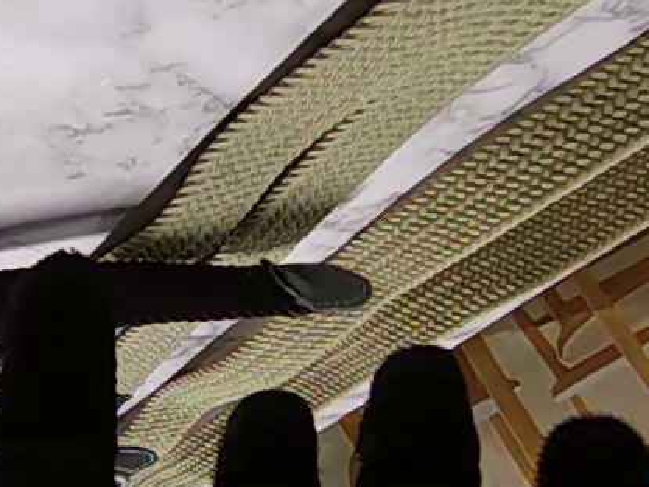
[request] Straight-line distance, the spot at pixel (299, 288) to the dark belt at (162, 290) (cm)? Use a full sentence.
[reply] The spot at pixel (299, 288) and the dark belt at (162, 290) are 6.5cm apart.
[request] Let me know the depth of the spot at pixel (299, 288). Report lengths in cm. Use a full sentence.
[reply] The distance between the lens and the spot at pixel (299, 288) is 32.8cm.
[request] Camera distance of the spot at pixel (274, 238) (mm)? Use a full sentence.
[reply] From where the picture was taken, the spot at pixel (274, 238) is about 318mm away.
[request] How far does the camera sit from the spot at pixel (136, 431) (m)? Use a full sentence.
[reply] From the viewpoint of this photo, the spot at pixel (136, 431) is 0.427m away.
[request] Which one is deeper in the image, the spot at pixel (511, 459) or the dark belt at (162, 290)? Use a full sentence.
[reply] Of the dark belt at (162, 290) and the spot at pixel (511, 459), the camera is farther from the spot at pixel (511, 459).
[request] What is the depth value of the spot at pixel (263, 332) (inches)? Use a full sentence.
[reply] The spot at pixel (263, 332) appears at a camera distance of 14.8in.
